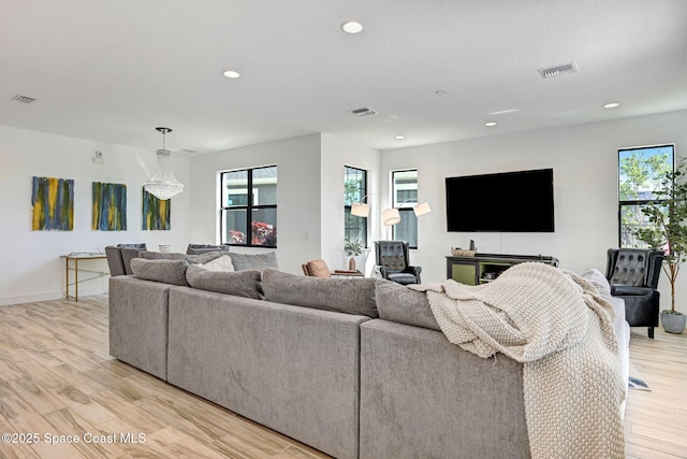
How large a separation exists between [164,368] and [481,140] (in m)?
5.48

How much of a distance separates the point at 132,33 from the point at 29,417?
262 cm

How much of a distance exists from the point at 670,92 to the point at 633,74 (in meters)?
0.91

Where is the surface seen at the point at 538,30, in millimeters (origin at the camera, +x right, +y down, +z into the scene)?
(1410, -1437, 2961)

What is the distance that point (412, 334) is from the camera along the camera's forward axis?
1.75m

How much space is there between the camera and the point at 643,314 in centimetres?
418

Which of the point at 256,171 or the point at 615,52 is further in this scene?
the point at 256,171

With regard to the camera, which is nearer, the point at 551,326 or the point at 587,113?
the point at 551,326

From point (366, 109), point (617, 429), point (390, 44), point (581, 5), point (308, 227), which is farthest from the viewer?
point (308, 227)

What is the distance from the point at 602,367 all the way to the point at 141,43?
3.56 metres

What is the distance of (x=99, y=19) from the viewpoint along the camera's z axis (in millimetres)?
2811

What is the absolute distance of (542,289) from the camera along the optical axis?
5.24 ft

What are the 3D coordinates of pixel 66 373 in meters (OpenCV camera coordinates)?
(-2.11, 1.09, 3.11)

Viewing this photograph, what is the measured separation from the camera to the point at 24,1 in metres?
2.59

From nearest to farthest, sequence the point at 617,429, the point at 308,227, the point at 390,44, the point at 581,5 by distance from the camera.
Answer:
the point at 617,429 < the point at 581,5 < the point at 390,44 < the point at 308,227

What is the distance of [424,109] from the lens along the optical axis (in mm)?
4887

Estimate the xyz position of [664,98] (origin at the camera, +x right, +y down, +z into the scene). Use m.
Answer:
(3.54, -1.44, 4.50)

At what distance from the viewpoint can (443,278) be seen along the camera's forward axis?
6.78 m

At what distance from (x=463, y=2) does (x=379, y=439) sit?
8.46ft

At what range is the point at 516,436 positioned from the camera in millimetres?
1481

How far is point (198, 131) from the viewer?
239 inches

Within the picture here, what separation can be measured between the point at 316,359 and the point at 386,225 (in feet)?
16.8

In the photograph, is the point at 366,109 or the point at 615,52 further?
the point at 366,109
